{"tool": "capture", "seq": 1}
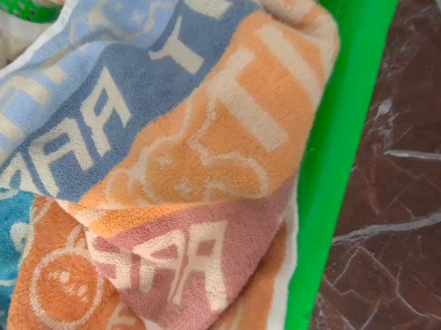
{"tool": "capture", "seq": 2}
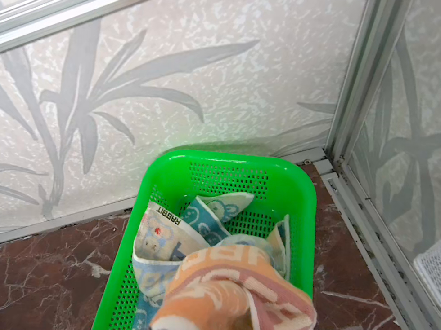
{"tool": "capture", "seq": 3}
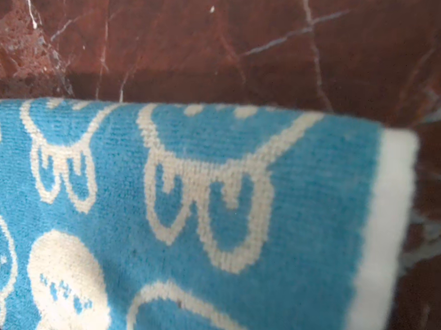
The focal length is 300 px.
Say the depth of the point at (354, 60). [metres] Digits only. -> 0.096
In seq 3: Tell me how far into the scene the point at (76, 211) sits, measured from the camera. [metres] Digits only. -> 0.108
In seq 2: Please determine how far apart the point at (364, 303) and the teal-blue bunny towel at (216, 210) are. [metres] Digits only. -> 0.242
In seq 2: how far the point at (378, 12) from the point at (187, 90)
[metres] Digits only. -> 0.254
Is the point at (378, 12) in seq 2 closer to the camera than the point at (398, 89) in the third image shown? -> no
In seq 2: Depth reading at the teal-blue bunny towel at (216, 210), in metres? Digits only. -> 0.546
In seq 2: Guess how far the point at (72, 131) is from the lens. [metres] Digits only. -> 0.462
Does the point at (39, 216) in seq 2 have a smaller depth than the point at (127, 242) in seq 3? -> no
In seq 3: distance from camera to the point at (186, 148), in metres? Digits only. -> 0.086
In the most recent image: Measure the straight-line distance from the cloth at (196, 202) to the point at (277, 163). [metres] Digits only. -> 0.024
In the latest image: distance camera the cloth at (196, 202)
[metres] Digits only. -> 0.086
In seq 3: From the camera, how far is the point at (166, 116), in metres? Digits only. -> 0.089
